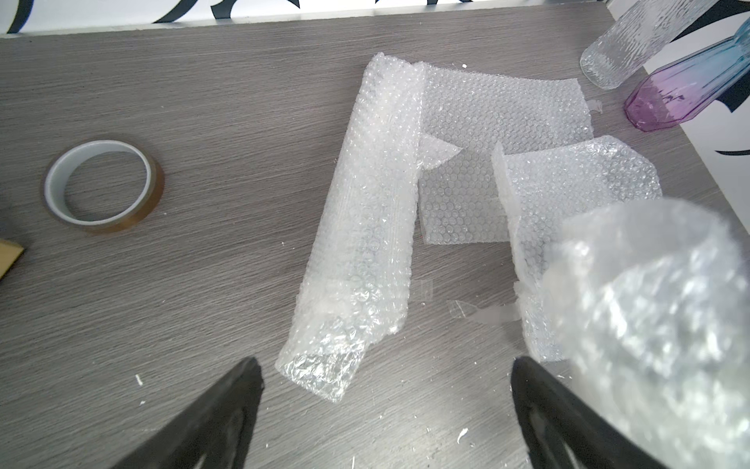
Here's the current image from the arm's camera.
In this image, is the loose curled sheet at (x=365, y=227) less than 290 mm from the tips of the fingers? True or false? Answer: true
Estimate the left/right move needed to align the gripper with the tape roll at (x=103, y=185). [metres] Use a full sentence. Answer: The lateral offset of the tape roll at (x=103, y=185) from the gripper fingertips is 0.277 m to the left.
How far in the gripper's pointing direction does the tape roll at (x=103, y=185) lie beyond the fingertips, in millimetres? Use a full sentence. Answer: The remaining forward travel before the fingers are even with the tape roll at (x=103, y=185) is 187 mm.
